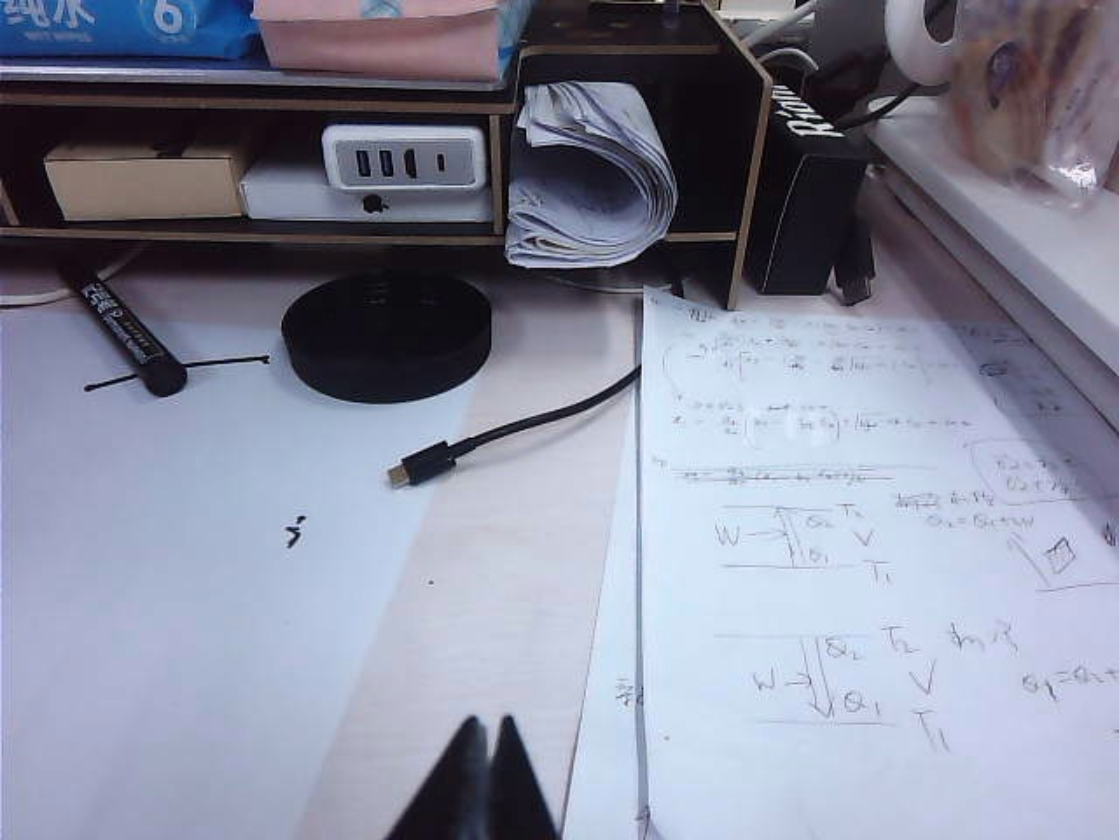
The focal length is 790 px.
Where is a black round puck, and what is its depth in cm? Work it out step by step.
Pixel: (394, 336)
Edges: (284, 336), (490, 336)
Apparent size = 490 - 284 = 206 px
Actual size ≈ 9.6 cm
Distance = focal length * actual size / apparent size = 790 * 9.6 / 206 = 36.8 cm
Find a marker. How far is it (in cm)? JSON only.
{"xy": [161, 371], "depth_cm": 35.6}
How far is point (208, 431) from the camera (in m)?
0.341
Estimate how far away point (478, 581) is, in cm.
27.6
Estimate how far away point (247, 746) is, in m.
0.225
